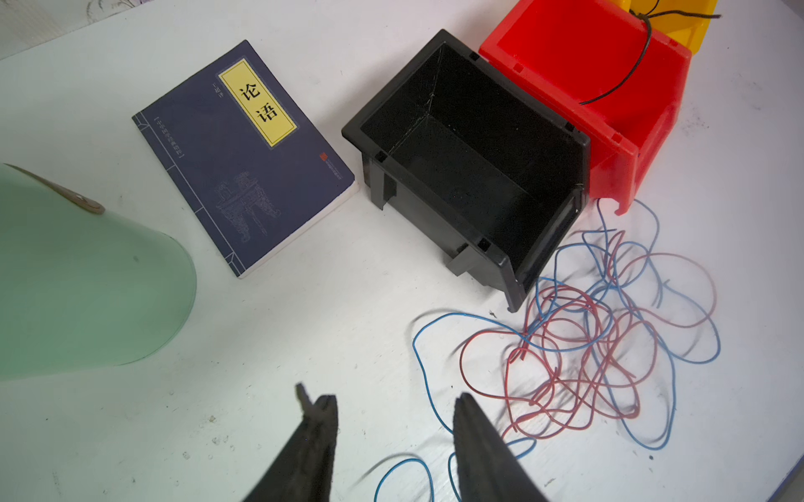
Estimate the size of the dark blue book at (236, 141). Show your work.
Actual size ≈ 18.5 cm
Edges: (192, 76), (300, 233)
Apparent size = √((300 − 192)² + (233 − 76)²) = 191 px
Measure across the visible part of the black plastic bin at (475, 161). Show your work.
Actual size ≈ 18.1 cm
Edges: (375, 96), (563, 236)
Apparent size = √((563 − 375)² + (236 − 96)²) = 234 px
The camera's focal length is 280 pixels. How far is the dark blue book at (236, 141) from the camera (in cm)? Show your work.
Depth = focal length × actual size / apparent size = 280 × 18.5 / 191 = 27.1 cm
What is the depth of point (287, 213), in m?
0.25
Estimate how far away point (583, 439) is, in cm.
23.0
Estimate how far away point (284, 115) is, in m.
0.27
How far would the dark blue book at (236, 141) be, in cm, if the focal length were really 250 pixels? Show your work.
Depth = focal length × actual size / apparent size = 250 × 18.5 / 191 = 24.2 cm
